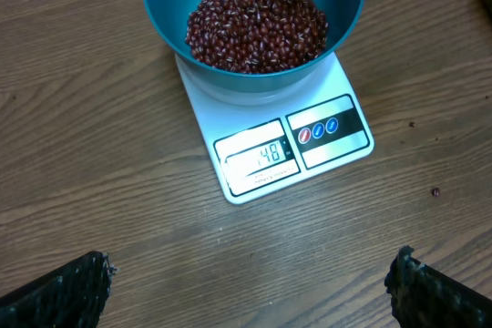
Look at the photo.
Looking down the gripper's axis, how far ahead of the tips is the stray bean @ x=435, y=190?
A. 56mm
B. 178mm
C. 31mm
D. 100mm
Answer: B. 178mm
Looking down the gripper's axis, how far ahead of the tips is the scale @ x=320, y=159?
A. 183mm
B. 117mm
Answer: A. 183mm
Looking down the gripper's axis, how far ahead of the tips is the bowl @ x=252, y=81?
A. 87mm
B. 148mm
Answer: B. 148mm
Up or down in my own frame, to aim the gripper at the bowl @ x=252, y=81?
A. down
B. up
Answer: B. up
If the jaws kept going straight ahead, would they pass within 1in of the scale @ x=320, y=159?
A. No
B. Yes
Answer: A. No
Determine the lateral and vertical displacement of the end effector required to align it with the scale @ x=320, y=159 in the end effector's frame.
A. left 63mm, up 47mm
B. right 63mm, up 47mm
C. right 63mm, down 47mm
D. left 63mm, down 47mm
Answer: C. right 63mm, down 47mm
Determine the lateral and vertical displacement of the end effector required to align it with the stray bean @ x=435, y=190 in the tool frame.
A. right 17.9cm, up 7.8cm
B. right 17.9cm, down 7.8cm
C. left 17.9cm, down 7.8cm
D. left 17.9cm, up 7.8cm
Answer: B. right 17.9cm, down 7.8cm
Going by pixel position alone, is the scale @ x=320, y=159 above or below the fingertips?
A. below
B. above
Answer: B. above
